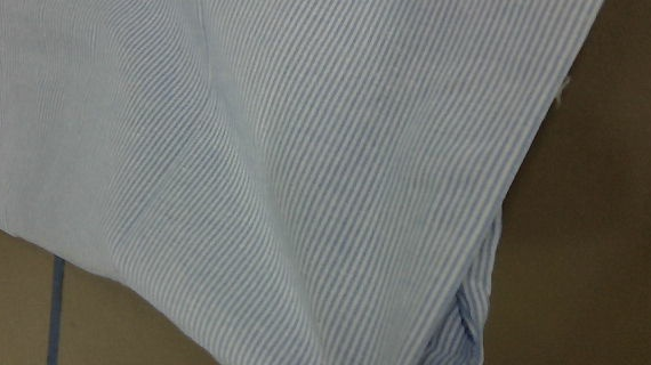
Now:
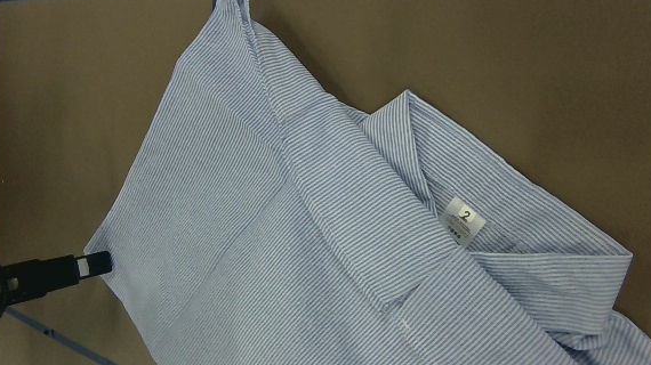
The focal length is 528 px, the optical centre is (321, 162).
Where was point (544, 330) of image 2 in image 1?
out of view
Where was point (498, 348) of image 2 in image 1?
out of view
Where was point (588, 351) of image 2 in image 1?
out of view
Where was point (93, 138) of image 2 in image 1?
out of view
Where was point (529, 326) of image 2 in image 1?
out of view
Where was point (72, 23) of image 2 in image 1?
out of view
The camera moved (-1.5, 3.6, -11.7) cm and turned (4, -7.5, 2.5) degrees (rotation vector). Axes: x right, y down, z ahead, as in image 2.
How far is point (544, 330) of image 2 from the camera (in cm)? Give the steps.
In image 1: out of view, so can't triangulate
Estimated depth ≈ 29.8 cm
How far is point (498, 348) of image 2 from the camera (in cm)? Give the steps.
In image 1: out of view, so can't triangulate
Estimated depth ≈ 30.1 cm
